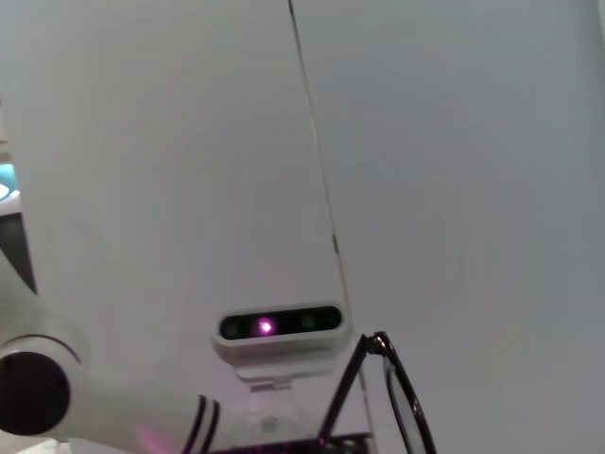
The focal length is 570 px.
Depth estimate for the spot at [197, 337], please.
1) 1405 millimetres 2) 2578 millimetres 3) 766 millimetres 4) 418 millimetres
3)
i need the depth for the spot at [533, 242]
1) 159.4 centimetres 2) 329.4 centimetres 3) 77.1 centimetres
3)
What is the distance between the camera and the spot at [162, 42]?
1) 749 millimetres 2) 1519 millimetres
1)
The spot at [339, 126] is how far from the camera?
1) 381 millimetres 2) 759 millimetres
2)
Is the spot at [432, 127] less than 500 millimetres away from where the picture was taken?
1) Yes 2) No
2)
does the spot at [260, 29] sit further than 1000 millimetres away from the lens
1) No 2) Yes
1)
